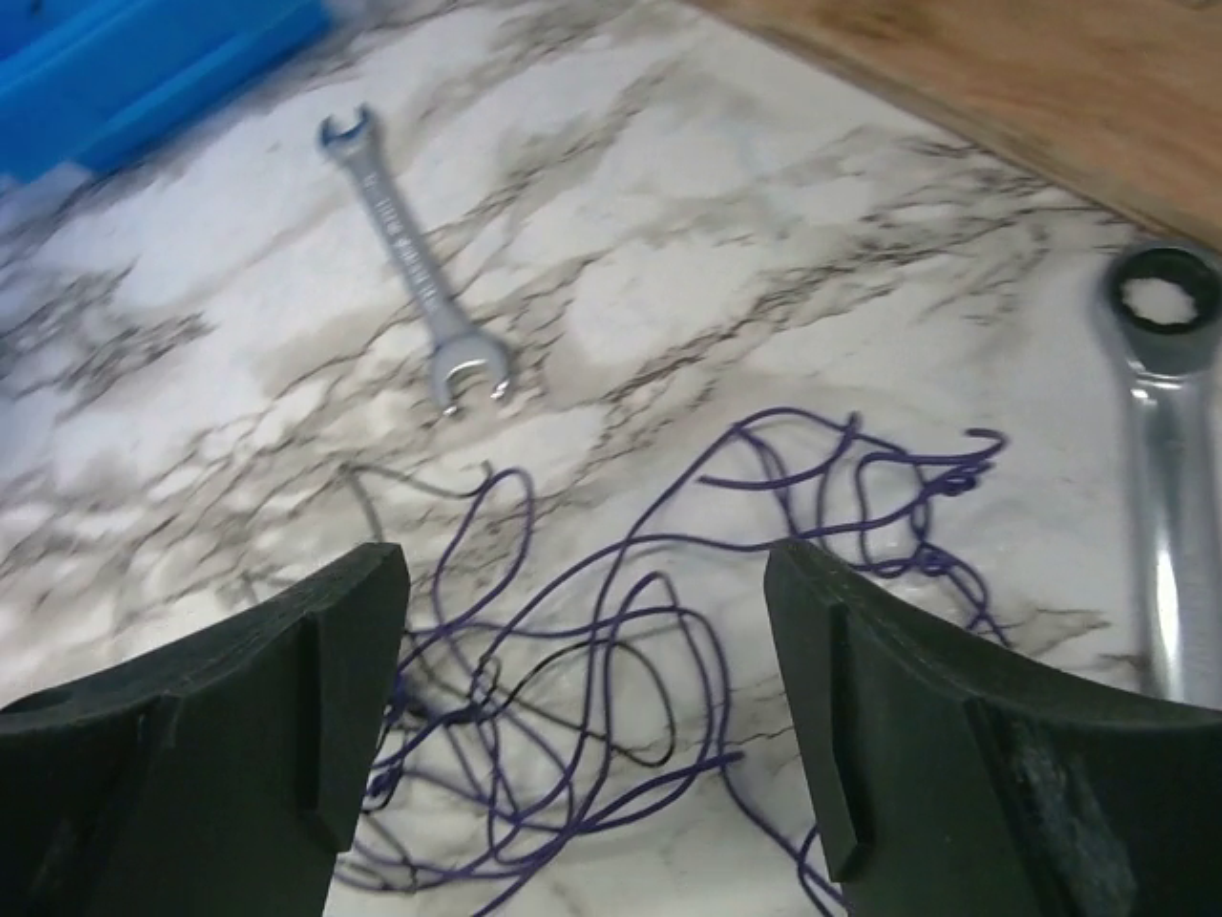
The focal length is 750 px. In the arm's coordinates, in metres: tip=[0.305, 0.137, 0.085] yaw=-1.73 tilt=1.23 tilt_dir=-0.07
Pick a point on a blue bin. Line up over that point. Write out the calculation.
Blue bin: at (100, 75)
Spot straight below the gripper: (657, 613)
Gap right in the image: about -0.196 m
Gap up in the image: about 0.201 m
Image right, in the arm's axes = (cos(yaw), sin(yaw)) = (cos(-1.73), sin(-1.73)) = (-0.159, -0.987)
Image up, in the arm's axes = (-sin(yaw), cos(yaw)) = (0.987, -0.159)
Move = gap right * image right + gap up * image up = -0.196 * (-0.159, -0.987) + 0.201 * (0.987, -0.159) = (0.230, 0.161) m
New position = tip + move = (0.305, 0.137) + (0.230, 0.161) = (0.535, 0.298) m
Distance to move = sqrt(0.230^2 + 0.161^2) = 0.281 m
Lined up before the move (within 0.02 m)? 0.281 >= 0.02, so no
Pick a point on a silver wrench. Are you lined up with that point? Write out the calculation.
Silver wrench: at (464, 348)
Spot straight below the gripper: (657, 613)
Gap right in the image: about -0.061 m
Gap up in the image: about 0.088 m
Image right, in the arm's axes = (cos(yaw), sin(yaw)) = (cos(-1.73), sin(-1.73)) = (-0.159, -0.987)
Image up, in the arm's axes = (-sin(yaw), cos(yaw)) = (0.987, -0.159)
Move = gap right * image right + gap up * image up = -0.061 * (-0.159, -0.987) + 0.088 * (0.987, -0.159) = (0.097, 0.046) m
New position = tip + move = (0.305, 0.137) + (0.097, 0.046) = (0.402, 0.183) m
Distance to move = sqrt(0.097^2 + 0.046^2) = 0.107 m
Lined up (within 0.02 m)? 0.107 >= 0.02, so no
